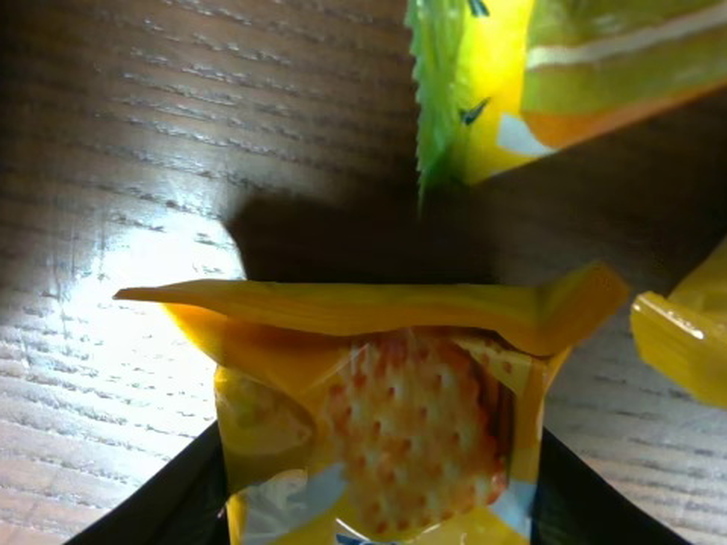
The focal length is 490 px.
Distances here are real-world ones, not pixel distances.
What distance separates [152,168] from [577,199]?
7.0cm

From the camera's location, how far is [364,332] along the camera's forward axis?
69mm

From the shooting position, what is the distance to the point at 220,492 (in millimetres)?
74

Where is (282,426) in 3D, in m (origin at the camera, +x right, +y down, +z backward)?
(-0.012, 0.022, -0.071)

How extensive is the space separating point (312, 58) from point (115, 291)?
0.053m

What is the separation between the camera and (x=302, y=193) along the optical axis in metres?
0.081

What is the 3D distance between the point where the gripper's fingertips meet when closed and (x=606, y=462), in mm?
50

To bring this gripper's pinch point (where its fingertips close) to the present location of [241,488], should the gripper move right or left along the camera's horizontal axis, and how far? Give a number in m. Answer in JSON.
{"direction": "left", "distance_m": 0.019}

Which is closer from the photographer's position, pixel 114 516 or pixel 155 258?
pixel 114 516

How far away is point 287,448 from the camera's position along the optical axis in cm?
7.1

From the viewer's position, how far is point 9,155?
0.260ft

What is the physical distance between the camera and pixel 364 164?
0.080m

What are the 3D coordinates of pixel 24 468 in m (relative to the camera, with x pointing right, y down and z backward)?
(-0.070, 0.041, -0.102)

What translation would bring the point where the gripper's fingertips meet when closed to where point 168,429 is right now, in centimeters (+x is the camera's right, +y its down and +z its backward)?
(-4.0, -0.3, -0.3)

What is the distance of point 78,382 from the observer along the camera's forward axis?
3.73 inches

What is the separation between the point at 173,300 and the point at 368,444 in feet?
0.114

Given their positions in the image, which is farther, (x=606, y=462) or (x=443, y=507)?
(x=606, y=462)

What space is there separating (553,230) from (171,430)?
0.082 meters

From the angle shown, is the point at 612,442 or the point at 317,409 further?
the point at 612,442

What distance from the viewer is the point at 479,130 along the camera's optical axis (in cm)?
6.3

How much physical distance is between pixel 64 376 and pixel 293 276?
5.0cm

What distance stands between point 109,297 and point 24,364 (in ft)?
0.076

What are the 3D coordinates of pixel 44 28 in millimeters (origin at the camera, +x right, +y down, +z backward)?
(-47, -36, -73)

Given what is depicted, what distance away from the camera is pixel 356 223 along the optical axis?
0.083 m

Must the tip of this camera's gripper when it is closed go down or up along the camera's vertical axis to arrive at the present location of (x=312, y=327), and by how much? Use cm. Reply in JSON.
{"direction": "up", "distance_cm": 2.7}
